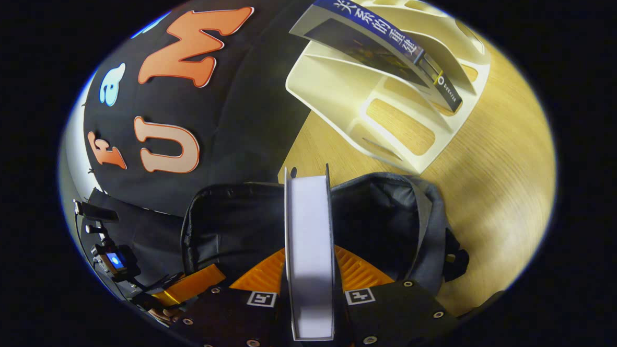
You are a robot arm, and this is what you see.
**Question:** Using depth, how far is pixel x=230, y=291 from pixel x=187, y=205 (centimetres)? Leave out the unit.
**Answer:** 92.1

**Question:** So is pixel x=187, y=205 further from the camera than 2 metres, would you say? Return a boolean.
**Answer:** false

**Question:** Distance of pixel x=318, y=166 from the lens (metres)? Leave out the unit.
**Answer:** 0.480

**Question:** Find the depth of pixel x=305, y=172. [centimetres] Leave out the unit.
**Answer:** 54.4

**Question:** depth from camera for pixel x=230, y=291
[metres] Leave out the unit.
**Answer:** 0.059

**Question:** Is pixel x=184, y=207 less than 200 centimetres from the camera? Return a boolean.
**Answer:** true

